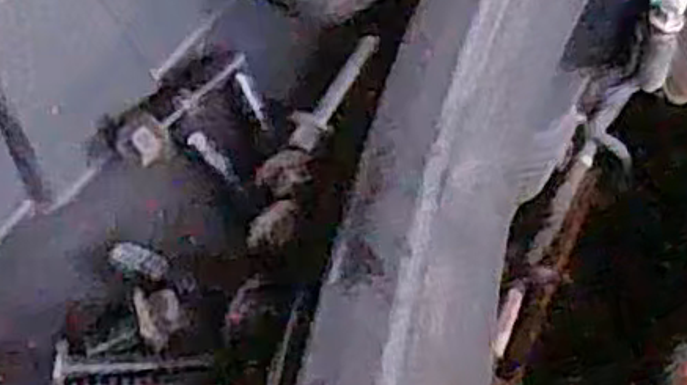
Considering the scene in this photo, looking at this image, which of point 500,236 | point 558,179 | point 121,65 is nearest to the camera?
point 121,65

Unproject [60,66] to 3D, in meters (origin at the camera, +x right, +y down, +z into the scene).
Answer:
(-0.057, -0.025, 0.214)

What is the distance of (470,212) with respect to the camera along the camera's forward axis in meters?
0.278

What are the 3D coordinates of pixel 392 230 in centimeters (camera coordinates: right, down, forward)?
(0.9, 0.7, 19.2)

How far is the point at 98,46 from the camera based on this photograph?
8.72 inches

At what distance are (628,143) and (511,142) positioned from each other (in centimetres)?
26.5

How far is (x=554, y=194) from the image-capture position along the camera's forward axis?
53.9 centimetres

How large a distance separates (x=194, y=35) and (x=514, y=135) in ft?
0.332

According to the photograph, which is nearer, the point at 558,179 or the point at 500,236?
the point at 500,236

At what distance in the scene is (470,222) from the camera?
0.904 ft

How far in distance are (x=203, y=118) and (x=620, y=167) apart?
0.355 m

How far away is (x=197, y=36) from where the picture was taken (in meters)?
0.246

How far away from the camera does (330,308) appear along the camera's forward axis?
186 mm

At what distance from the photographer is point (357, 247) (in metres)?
0.192

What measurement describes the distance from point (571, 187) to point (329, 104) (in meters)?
0.337

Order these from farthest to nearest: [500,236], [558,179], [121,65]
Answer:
[558,179] > [500,236] > [121,65]

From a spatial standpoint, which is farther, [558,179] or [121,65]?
[558,179]

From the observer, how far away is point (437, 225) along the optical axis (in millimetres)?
273

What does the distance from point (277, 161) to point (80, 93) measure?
0.043m

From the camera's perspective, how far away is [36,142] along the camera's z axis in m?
0.214

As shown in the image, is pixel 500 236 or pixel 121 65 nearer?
pixel 121 65

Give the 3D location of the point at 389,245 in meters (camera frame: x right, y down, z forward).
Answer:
(0.008, 0.010, 0.190)
